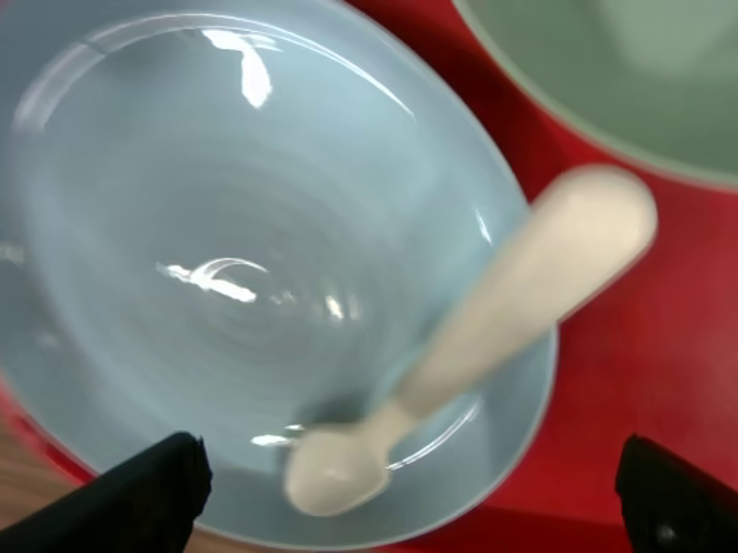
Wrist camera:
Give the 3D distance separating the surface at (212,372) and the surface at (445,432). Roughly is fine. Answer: 8 centimeters
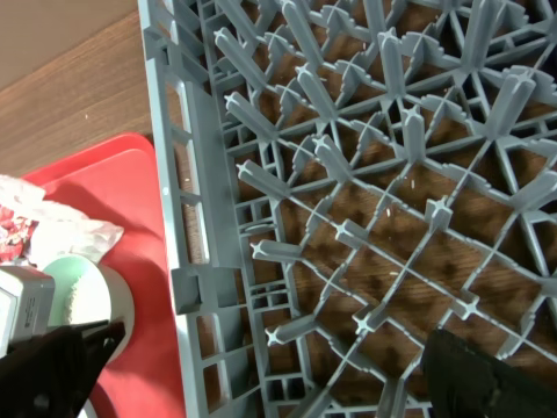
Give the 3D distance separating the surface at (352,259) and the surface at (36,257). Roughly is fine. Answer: 33 centimeters
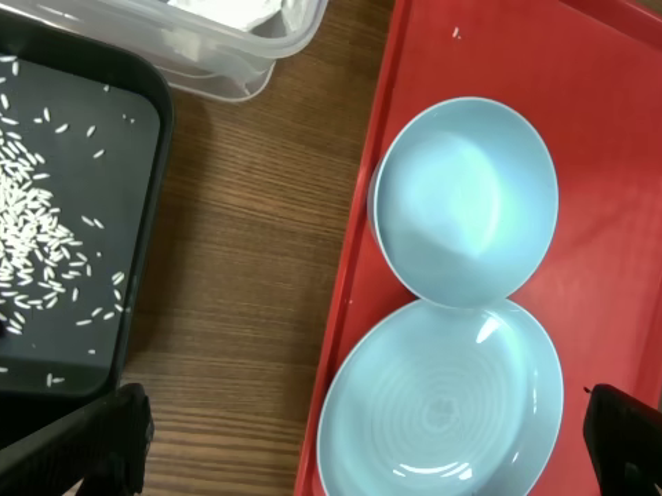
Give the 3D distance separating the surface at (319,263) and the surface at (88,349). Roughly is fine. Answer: 13 centimeters
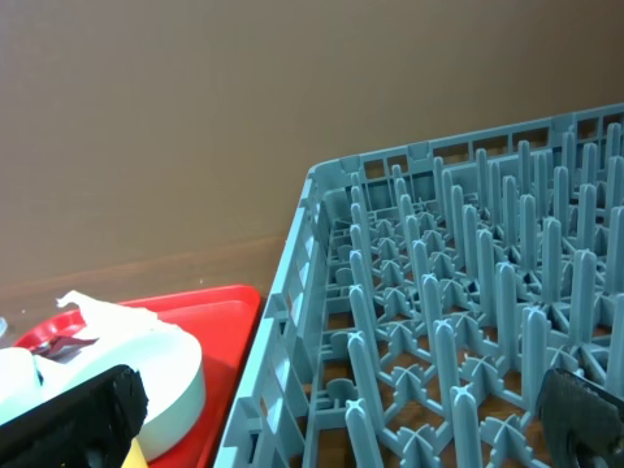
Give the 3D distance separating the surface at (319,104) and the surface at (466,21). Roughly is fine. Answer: 21 centimeters
